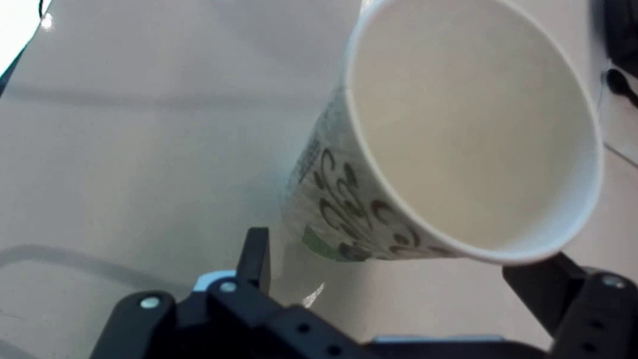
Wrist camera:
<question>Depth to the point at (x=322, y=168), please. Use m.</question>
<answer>0.138</answer>
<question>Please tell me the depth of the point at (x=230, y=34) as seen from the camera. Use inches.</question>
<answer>9.4</answer>
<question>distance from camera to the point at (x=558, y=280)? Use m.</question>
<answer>0.128</answer>
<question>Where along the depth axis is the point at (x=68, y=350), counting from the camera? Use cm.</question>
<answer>17.0</answer>
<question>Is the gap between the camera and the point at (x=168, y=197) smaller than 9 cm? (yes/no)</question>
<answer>No.</answer>
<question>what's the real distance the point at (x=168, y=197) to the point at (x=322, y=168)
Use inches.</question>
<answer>3.8</answer>
